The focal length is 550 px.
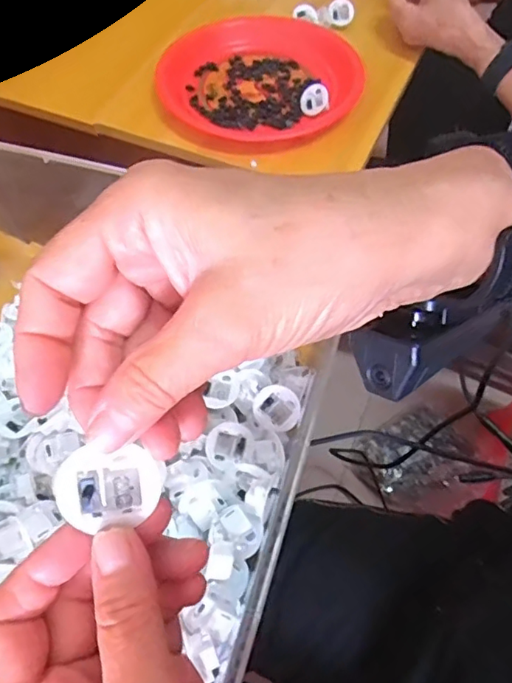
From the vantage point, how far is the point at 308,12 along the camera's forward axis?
27.29 inches

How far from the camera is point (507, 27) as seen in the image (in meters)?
0.771

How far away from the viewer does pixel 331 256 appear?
14.8cm

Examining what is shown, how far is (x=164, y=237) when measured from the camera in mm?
159

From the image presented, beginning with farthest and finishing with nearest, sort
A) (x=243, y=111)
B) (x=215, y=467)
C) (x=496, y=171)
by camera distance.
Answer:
(x=243, y=111)
(x=215, y=467)
(x=496, y=171)

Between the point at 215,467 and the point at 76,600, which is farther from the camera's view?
the point at 215,467

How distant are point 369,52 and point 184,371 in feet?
2.110

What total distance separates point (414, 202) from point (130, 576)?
145mm

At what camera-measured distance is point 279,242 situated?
0.148 meters

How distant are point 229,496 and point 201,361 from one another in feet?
0.741

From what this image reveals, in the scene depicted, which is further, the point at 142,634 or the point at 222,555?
the point at 222,555

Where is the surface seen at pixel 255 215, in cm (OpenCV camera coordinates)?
(0.0, -3.5, 15.1)

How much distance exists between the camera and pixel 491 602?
0.316 metres

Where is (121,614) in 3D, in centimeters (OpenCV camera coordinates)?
(-4.1, 8.3, 16.7)

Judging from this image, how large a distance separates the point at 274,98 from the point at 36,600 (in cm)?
58.5

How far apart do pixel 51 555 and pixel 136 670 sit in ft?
0.160

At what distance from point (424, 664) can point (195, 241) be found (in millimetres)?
301

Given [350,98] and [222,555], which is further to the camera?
[350,98]

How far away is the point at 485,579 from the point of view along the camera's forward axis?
337mm

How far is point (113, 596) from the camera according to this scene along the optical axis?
172 millimetres

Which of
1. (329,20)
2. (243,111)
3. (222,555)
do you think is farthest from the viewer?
(329,20)

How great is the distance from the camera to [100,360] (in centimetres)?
18.5

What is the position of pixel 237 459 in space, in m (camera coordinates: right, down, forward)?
(-0.013, 0.080, 0.372)
